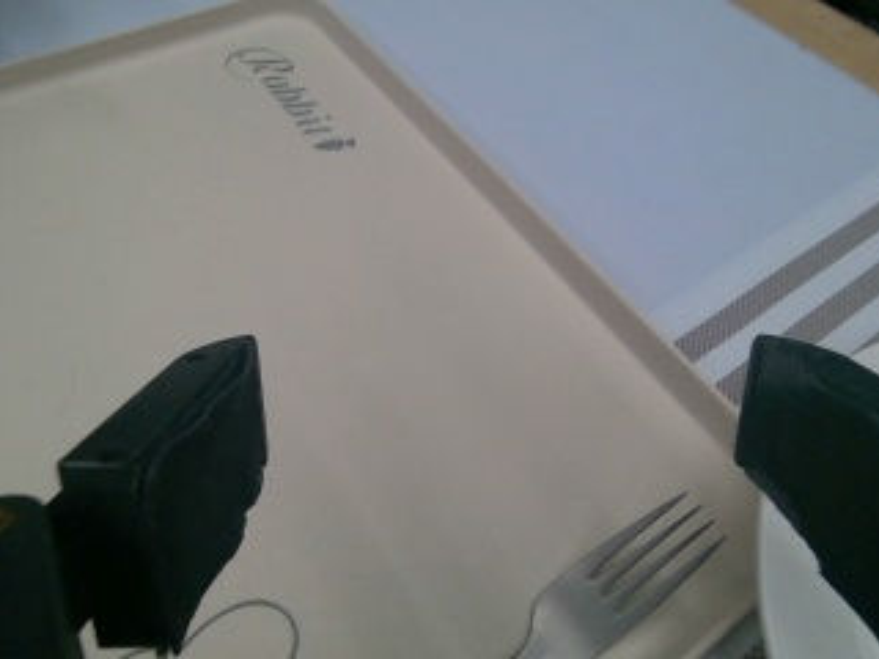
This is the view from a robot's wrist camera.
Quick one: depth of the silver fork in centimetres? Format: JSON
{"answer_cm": 18.8}
